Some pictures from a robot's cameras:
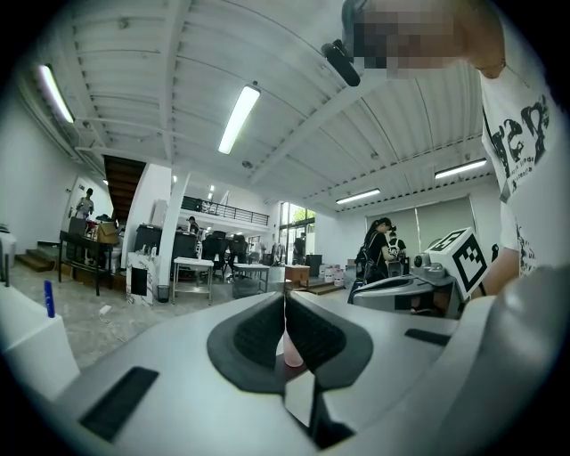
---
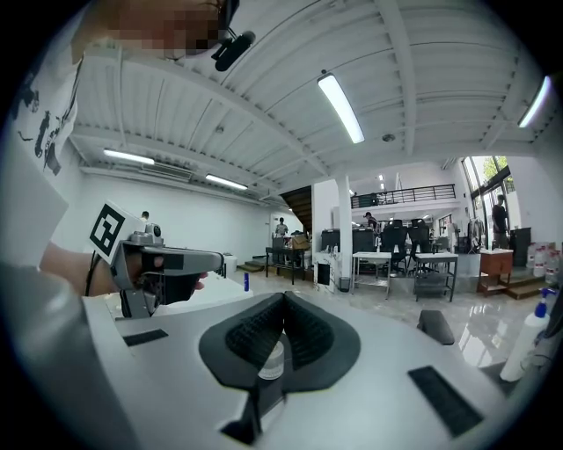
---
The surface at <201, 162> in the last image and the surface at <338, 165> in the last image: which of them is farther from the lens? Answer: surface at <338, 165> in the last image
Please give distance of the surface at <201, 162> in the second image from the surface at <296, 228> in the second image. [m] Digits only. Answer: 4.92
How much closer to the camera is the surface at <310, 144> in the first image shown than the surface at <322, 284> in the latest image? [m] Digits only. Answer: 0.50
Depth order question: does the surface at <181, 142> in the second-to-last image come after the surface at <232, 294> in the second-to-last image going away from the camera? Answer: No.
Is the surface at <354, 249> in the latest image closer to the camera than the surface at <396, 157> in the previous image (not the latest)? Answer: No.
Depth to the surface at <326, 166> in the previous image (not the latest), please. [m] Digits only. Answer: 2.82
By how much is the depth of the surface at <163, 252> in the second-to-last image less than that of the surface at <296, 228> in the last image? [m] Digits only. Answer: 4.43
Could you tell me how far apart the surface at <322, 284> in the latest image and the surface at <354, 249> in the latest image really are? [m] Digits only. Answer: 1.19
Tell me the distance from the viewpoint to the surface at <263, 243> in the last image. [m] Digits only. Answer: 6.13
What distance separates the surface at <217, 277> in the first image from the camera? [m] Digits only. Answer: 3.33
